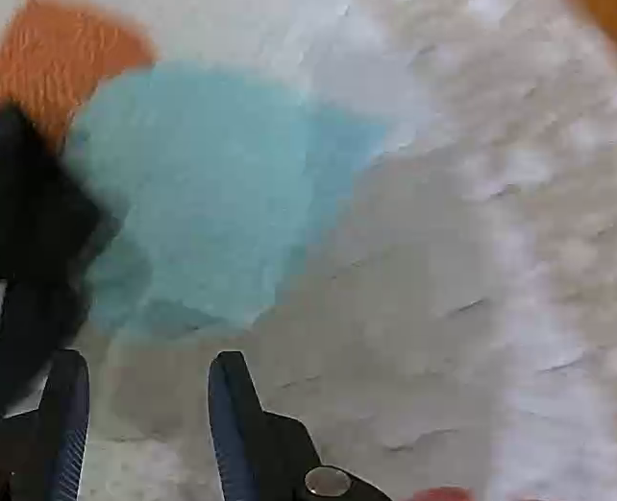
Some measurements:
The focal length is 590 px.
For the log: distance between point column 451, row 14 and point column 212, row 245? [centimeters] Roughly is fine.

10 centimeters

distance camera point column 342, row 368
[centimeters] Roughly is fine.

14 centimeters

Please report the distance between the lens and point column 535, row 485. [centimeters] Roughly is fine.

12 centimeters

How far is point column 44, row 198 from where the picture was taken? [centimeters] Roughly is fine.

15 centimeters

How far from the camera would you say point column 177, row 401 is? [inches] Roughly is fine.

5 inches

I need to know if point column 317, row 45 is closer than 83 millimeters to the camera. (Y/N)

N

